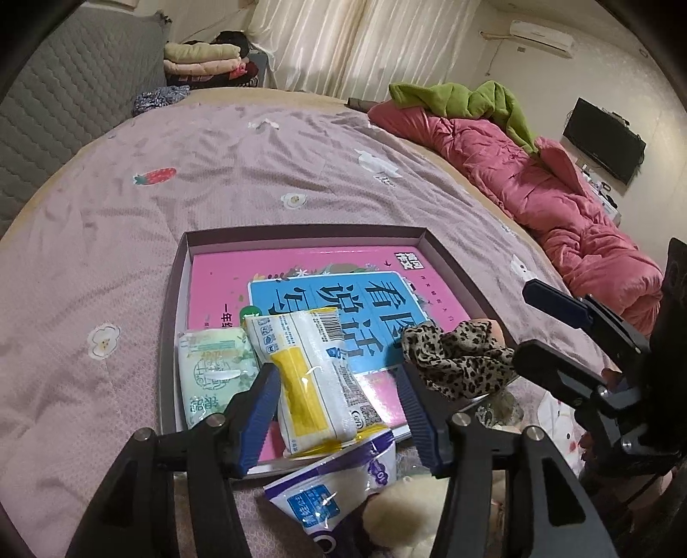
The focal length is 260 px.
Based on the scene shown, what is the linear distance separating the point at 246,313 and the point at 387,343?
12.7 cm

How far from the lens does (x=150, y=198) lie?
0.28 m

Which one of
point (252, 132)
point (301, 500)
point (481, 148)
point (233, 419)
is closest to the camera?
point (233, 419)

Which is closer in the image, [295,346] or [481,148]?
[295,346]

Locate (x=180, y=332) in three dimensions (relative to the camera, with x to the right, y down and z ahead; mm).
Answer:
(-126, 25, 180)

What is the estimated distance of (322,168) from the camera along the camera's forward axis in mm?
437

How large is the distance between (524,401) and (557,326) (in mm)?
212

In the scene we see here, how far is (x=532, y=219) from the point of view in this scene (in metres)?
0.60

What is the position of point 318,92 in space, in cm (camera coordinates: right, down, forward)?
(-21.8, -205.8, 201.8)

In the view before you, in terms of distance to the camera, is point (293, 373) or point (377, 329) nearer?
point (293, 373)

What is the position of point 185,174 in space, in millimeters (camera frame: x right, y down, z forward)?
(-244, -197, 328)

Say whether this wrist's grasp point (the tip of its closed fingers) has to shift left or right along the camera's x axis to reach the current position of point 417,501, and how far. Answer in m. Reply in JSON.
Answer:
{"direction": "right", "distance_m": 0.036}

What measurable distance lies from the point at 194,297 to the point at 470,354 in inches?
9.75

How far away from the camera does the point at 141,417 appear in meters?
0.13

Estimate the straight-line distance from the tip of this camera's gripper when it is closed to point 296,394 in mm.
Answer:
42

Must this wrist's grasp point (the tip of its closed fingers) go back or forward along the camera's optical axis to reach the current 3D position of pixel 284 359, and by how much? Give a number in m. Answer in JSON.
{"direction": "forward", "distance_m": 0.033}

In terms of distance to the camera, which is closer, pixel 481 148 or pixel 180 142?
pixel 180 142

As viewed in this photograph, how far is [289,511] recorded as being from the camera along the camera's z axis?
0.10 meters

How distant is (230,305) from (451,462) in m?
0.21

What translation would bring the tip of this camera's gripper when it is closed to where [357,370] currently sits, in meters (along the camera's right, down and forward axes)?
(0.013, 0.021, 0.073)

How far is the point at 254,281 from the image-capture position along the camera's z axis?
24.5 cm

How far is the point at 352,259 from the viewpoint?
11.82 inches

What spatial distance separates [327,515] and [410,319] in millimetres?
195

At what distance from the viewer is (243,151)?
405mm

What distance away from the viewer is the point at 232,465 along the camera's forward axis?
0.06 m

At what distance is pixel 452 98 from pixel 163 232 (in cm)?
106.9

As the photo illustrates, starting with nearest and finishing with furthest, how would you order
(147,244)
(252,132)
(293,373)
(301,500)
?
1. (301,500)
2. (293,373)
3. (147,244)
4. (252,132)
